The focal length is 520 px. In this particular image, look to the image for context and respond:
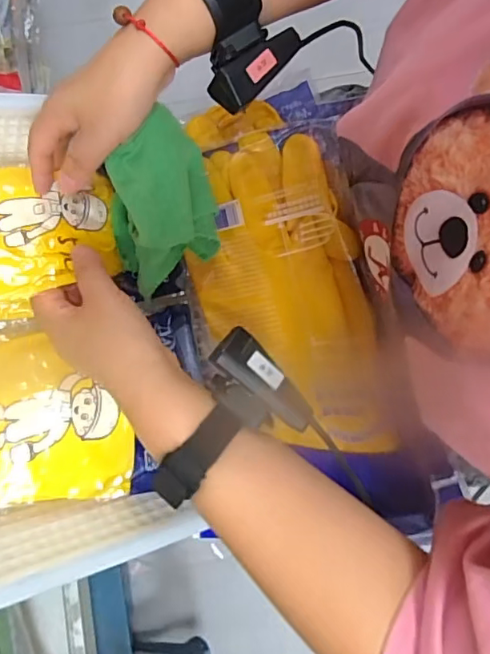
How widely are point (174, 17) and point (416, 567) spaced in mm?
345

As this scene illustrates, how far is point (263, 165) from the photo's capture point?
385mm

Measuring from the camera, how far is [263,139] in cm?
38.4

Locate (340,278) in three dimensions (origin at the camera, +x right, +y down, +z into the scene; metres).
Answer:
(0.067, -0.040, 0.385)

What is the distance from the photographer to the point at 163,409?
0.328m

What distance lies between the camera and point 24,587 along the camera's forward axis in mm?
368

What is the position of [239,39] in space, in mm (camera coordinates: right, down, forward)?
(-3, -197, 323)

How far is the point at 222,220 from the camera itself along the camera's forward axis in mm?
405

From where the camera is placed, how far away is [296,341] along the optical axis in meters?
0.407

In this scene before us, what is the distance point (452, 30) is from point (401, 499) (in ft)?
1.048

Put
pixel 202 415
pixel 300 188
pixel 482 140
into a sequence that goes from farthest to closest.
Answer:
pixel 300 188 → pixel 202 415 → pixel 482 140

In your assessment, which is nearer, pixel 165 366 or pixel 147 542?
pixel 165 366

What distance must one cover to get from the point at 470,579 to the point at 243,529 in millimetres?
110

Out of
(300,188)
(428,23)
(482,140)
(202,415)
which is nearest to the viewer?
(482,140)

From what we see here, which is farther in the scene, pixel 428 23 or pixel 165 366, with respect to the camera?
pixel 165 366

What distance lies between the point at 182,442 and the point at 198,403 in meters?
0.025

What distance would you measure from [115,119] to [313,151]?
14.8cm

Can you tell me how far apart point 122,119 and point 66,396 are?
221mm

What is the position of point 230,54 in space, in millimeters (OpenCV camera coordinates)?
(-10, -187, 325)

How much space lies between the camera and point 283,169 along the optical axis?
38.1cm

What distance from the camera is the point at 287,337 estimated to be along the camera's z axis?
409mm

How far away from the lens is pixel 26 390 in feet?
1.343
